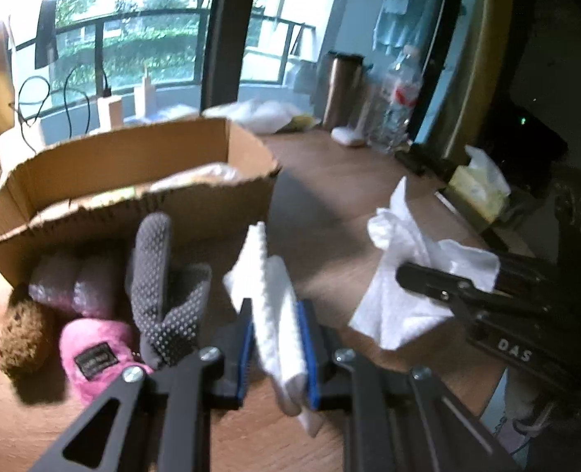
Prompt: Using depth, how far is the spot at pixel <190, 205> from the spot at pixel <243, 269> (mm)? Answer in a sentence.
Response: From the spot at pixel <190, 205> to the spot at pixel <243, 269> it is 72 mm.

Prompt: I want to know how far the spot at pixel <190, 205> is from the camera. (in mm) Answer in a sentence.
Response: The camera is separated from the spot at pixel <190, 205> by 166 mm.

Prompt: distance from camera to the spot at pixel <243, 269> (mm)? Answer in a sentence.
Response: The photo places the spot at pixel <243, 269> at a depth of 126 mm.

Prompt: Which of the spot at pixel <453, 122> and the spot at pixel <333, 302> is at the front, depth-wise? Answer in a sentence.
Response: In the comparison between the spot at pixel <453, 122> and the spot at pixel <333, 302>, the closer to the camera is the spot at pixel <333, 302>.

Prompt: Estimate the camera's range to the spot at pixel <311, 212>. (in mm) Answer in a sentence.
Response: The spot at pixel <311, 212> lies at roughly 275 mm from the camera.

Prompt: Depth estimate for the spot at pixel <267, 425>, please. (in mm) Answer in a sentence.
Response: The scene depth at the spot at pixel <267, 425> is 119 mm.

